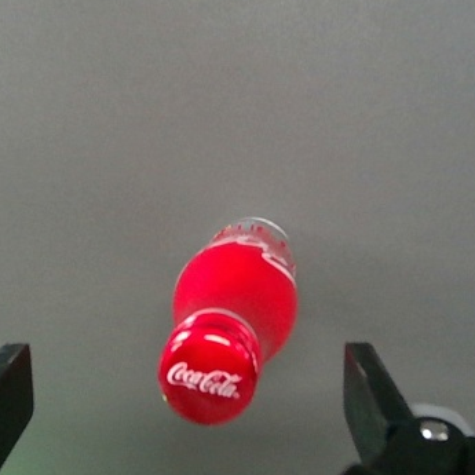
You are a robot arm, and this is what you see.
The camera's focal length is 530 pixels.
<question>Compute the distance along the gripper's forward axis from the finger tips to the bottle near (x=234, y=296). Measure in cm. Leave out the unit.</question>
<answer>3.4</answer>
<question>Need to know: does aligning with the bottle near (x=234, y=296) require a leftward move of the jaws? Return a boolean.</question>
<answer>false</answer>
